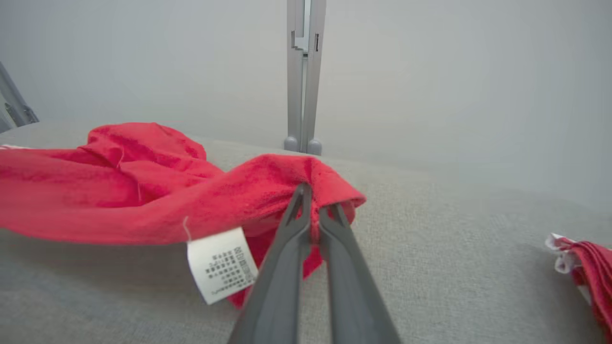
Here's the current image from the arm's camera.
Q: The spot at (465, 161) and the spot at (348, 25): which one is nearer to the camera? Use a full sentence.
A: Between the spot at (465, 161) and the spot at (348, 25), the lens is nearest to the spot at (348, 25).
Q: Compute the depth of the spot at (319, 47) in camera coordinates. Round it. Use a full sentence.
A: The distance between the camera and the spot at (319, 47) comes out to 53 cm.
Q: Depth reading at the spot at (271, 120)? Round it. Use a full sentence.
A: The distance from the camera to the spot at (271, 120) is 66 cm.
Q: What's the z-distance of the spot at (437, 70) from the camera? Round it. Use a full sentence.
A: The image puts the spot at (437, 70) at a depth of 50 cm.
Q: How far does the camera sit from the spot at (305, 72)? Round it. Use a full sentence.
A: Looking through the camera, the spot at (305, 72) is about 57 cm away.
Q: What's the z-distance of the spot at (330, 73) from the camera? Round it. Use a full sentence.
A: The spot at (330, 73) appears at a camera distance of 56 cm.
